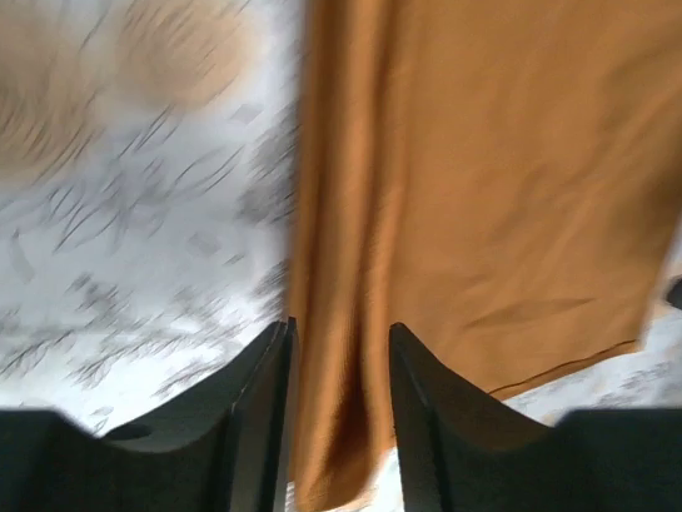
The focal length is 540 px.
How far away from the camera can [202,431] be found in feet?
0.23

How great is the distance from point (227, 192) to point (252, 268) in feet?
0.09

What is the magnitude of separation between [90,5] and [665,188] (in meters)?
0.26

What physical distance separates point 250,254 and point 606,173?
16.2cm

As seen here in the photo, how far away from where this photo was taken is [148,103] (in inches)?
4.88

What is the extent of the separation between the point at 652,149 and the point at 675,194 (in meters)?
0.04

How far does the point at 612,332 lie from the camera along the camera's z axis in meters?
0.30

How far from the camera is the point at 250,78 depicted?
0.439 ft

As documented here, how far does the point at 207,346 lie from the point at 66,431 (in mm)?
133

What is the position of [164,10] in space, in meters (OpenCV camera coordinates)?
(-0.038, -0.053, 0.117)

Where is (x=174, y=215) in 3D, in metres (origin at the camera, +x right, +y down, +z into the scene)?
(-0.043, -0.010, 0.140)

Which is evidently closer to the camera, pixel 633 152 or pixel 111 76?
pixel 111 76

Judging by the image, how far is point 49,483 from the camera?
0.03 meters

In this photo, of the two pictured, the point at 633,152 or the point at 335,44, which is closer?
the point at 335,44

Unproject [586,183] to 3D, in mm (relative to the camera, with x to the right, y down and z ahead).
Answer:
(104, -31, 226)

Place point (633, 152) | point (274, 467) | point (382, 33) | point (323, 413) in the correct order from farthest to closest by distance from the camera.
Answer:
1. point (633, 152)
2. point (323, 413)
3. point (382, 33)
4. point (274, 467)

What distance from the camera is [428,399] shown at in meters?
0.09

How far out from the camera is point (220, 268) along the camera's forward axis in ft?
0.51

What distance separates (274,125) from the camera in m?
0.14

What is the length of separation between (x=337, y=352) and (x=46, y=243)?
9.0 cm

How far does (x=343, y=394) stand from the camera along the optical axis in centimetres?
18.7

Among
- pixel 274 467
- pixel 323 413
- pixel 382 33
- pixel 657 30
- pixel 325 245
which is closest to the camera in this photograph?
pixel 274 467

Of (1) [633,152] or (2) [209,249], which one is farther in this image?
(1) [633,152]
